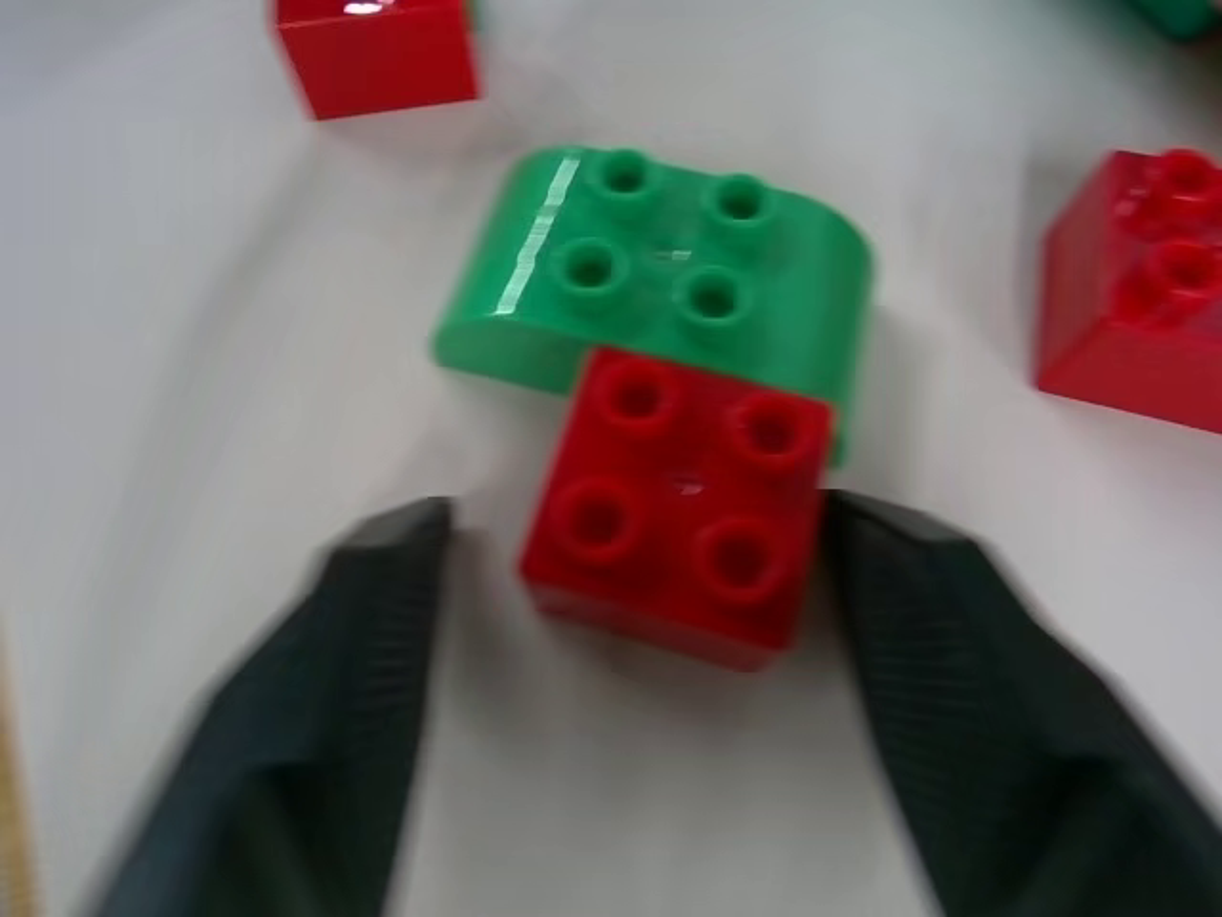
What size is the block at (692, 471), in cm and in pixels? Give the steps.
Actual size ≈ 3.4 cm
Edges: (645, 639), (721, 374)
Apparent size = √((721 - 645)² + (639 - 374)²) = 276 px
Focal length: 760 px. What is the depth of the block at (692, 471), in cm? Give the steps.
Depth = focal length · actual size / apparent size = 760 · 3.4 / 276 = 9.4 cm
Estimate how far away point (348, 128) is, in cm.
14.2
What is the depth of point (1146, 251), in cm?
10.4
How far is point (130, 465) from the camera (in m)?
0.11
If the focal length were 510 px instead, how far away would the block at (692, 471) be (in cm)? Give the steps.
Depth = focal length · actual size / apparent size = 510 · 3.4 / 276 = 6.3 cm
